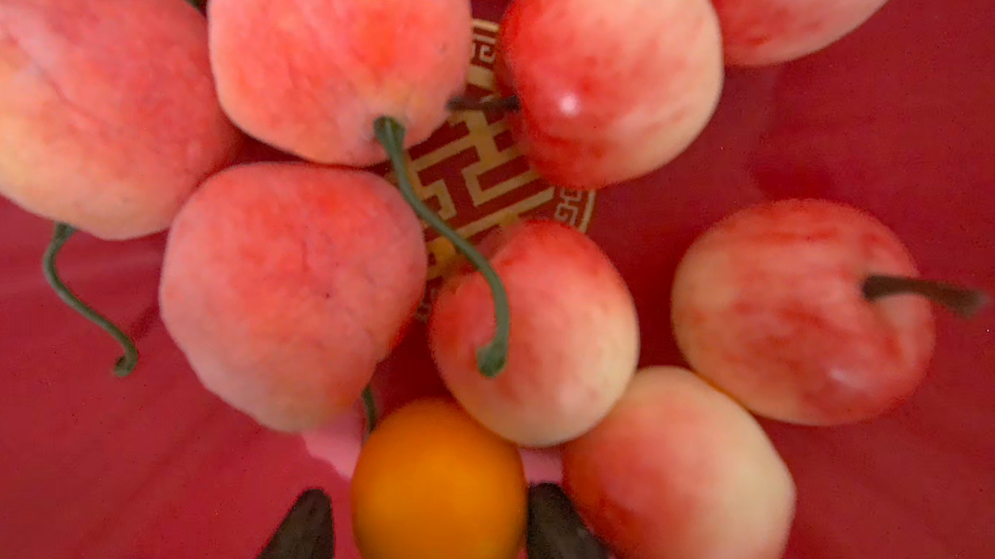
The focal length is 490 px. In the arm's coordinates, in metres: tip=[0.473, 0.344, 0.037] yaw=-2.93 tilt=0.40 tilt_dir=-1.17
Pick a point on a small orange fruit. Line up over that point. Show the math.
Small orange fruit: at (438, 476)
Spot straight below the gripper: (431, 515)
Error right in the image: about 0.003 m
Error up in the image: about 0.017 m
Image right, in the arm's axes = (cos(yaw), sin(yaw)) = (cos(-2.93), sin(-2.93)) = (-0.978, -0.210)
Image up, in the arm's axes = (-sin(yaw), cos(yaw)) = (0.210, -0.978)
Move = error right * image right + error up * image up = 0.003 * (-0.978, -0.210) + 0.017 * (0.210, -0.978) = (0.001, -0.017) m
New position = tip + move = (0.473, 0.344) + (0.001, -0.017) = (0.474, 0.327) m
Length of the move = sqrt(0.001^2 + (-0.017)^2) = 0.017 m
Already lined up (within 0.02 m)? 0.017 < 0.02, so yes
